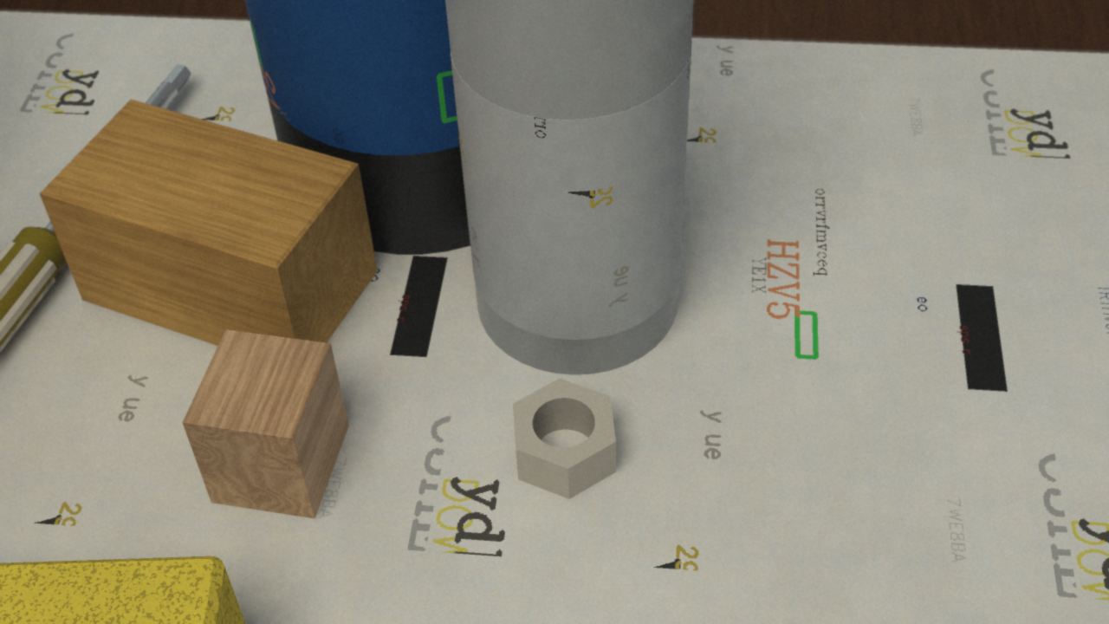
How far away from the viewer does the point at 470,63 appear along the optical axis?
335mm

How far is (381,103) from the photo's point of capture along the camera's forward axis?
1.283 feet

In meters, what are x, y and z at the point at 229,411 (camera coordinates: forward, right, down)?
(0.352, -0.079, 0.024)

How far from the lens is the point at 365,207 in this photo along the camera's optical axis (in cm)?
40.9

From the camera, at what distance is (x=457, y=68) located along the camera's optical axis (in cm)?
34.5

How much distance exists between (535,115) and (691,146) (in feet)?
0.46

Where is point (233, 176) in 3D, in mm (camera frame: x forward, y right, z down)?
(394, -88, -37)

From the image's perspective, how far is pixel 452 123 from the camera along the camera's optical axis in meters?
0.40

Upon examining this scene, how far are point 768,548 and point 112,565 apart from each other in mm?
157

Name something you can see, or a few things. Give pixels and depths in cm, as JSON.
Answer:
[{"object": "nut", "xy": [564, 414], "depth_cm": 38.4}]

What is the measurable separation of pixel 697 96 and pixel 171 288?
18.5 cm

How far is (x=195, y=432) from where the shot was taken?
352 millimetres

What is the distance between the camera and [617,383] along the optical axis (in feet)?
1.31

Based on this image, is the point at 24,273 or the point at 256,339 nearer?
the point at 256,339

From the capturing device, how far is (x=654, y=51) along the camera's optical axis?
327 mm

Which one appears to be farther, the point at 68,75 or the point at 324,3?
the point at 68,75

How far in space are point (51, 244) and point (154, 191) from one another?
52 millimetres

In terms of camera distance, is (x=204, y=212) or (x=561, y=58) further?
(x=204, y=212)
